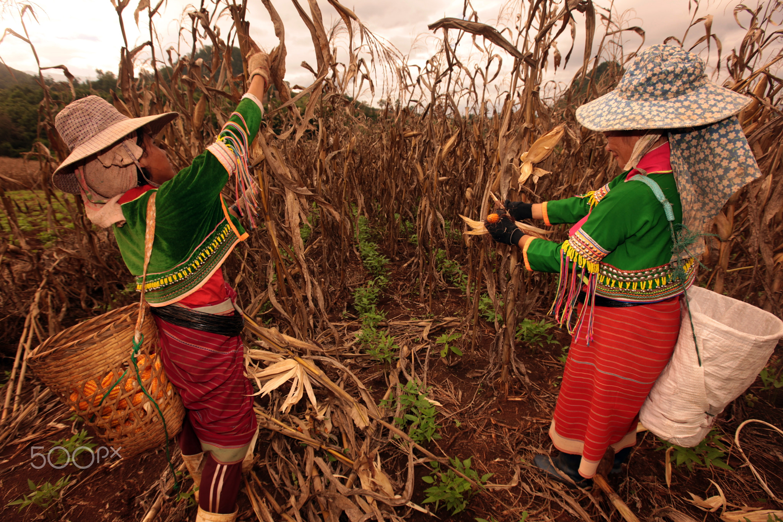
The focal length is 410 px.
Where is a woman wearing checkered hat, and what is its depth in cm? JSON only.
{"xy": [631, 248], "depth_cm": 148.0}
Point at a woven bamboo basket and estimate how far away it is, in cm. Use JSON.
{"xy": [101, 368], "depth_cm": 133.0}
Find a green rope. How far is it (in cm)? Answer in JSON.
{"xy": [156, 407], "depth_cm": 139.4}
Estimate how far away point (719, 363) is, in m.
1.412
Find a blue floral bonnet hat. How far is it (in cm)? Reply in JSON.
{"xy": [684, 125], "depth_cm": 128.1}
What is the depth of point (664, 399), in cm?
156.8
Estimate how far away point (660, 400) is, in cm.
158.3
